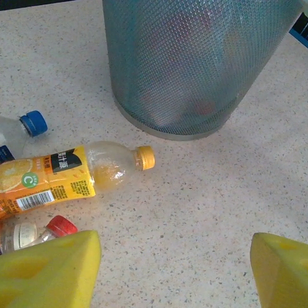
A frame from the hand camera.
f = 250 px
Q1. How far ahead, along the approach direction, is the orange-labelled bottle at (55, 179) from the gripper fingers in centimetres?
A1. 15.2

Q2. Distance from the end of the fingers to the blue-capped bottle at (4, 131), please. In centimetres, please.
A2. 28.4

Q3. Tell me whether the orange-labelled bottle at (55, 179) is left or right of the end effector.
A3. left

